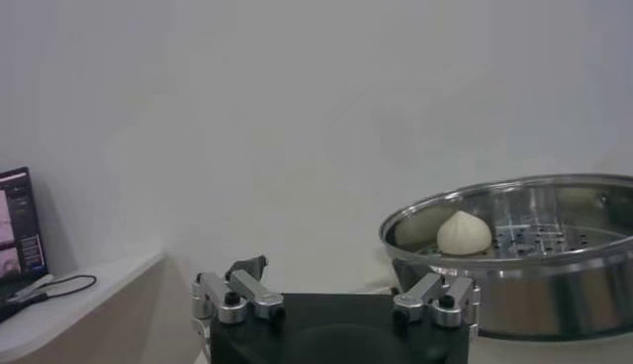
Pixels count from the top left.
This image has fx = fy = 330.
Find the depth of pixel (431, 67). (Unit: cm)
The estimated depth of pixel (431, 67) from the camera is 64.4 cm.
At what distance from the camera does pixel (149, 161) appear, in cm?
The photo places pixel (149, 161) at a depth of 72.6 cm.
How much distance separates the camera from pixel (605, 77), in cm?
The distance between the camera and pixel (605, 77) comes out to 61.6 cm.
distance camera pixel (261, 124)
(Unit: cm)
The distance between the camera and pixel (261, 124) comes out to 69.3 cm.
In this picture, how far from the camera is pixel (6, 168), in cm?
Pixel (6, 168) has a depth from the camera of 75.5 cm.
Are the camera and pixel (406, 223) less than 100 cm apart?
Yep.
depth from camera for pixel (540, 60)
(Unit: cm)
The photo places pixel (540, 60) at a depth of 62.1 cm.
